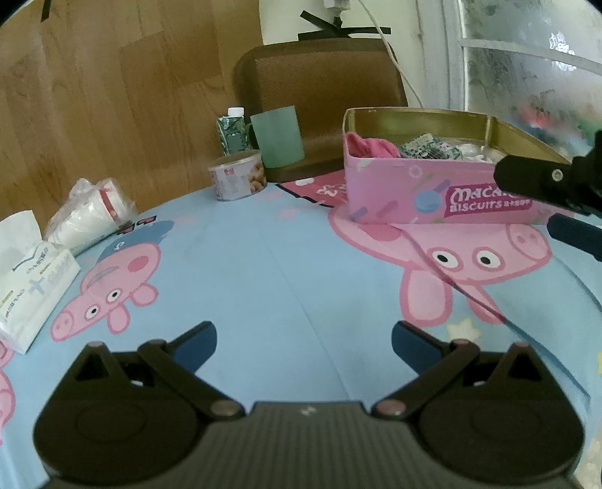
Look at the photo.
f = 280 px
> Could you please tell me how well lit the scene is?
Brightly and fairly evenly lit.
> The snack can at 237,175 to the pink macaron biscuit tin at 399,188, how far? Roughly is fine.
22 cm
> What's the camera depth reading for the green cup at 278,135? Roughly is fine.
43 cm
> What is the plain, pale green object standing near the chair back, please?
It is a cup.
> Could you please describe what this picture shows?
A black two-fingered gripper faces a table covered with a blue cloth printed with pink cartoon pigs, on which sit a pink tin, a green cup, a small round tub and some white packages.
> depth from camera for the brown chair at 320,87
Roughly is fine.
46 cm
